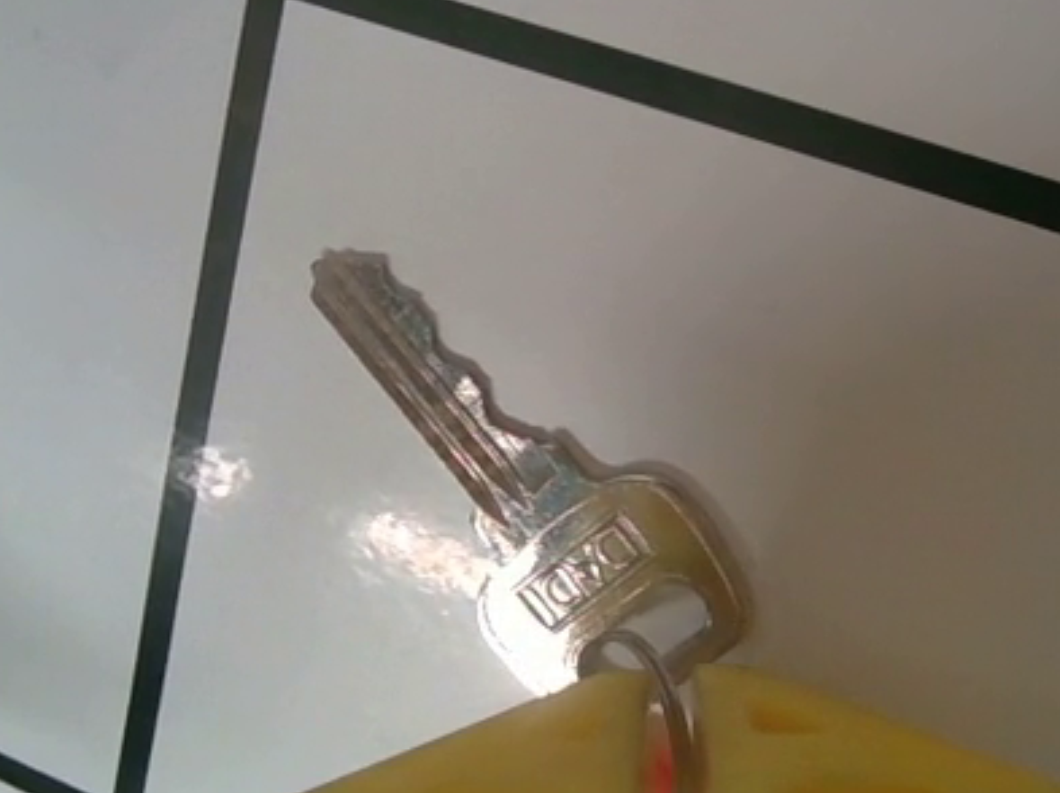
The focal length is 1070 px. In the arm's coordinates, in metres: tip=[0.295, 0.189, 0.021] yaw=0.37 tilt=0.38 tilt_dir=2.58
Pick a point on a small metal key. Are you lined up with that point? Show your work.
Small metal key: at (592, 540)
Going straight down, the gripper lands at: (698, 666)
Error right in the image ≈ -0.010 m
Error up in the image ≈ 0.013 m
Image right, in the arm's axes = (cos(yaw), sin(yaw)) = (cos(0.37), sin(0.37)) = (0.932, 0.362)
Image up, in the arm's axes = (-sin(yaw), cos(yaw)) = (-0.362, 0.932)
Move = error right * image right + error up * image up = -0.010 * (0.932, 0.362) + 0.013 * (-0.362, 0.932) = (-0.014, 0.008) m
New position = tip + move = (0.295, 0.189) + (-0.014, 0.008) = (0.281, 0.197) m
Length of the move = sqrt((-0.014)^2 + 0.008^2) = 0.016 m
Lined up (within 0.02 m)? 0.016 < 0.02, so yes
